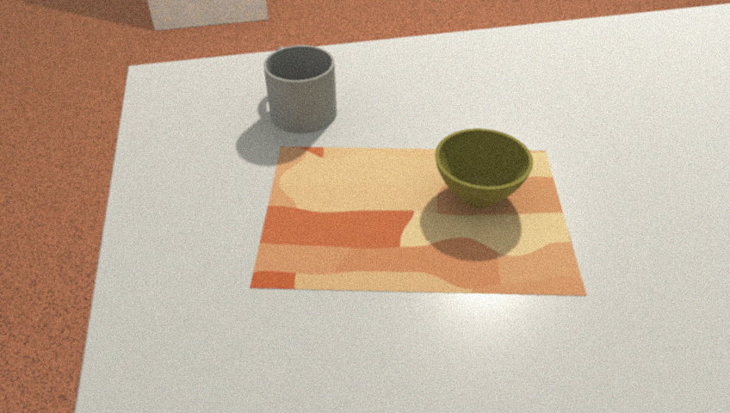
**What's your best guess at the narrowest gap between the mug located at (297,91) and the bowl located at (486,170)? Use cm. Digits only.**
16.5

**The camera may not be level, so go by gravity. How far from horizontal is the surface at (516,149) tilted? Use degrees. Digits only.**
73

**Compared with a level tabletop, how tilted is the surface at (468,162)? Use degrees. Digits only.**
57

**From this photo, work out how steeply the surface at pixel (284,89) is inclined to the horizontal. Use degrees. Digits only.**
90

